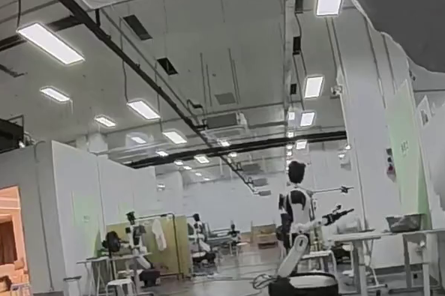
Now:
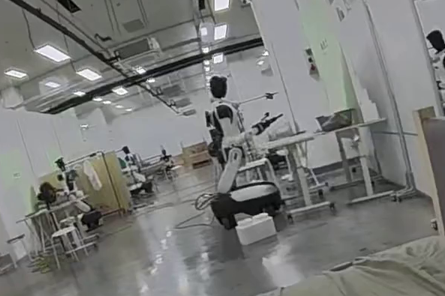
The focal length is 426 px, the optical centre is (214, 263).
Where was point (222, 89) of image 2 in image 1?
[299, 175]
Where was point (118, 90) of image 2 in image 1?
[200, 158]
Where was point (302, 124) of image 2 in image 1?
[371, 221]
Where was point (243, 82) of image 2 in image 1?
[321, 172]
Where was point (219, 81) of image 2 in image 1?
[298, 166]
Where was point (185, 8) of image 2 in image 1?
[277, 90]
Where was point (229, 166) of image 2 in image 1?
[293, 252]
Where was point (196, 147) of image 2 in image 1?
[265, 228]
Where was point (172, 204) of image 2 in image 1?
[231, 279]
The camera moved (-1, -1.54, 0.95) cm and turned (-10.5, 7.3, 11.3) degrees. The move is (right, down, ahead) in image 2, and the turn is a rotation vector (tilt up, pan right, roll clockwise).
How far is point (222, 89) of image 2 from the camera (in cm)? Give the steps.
In image 1: (299, 175)
Lens distortion: too large to triangulate
Depth ≈ 413.0 cm
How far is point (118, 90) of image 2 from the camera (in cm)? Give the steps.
In image 1: (200, 158)
Lens distortion: too large to triangulate
Depth ≈ 694.7 cm
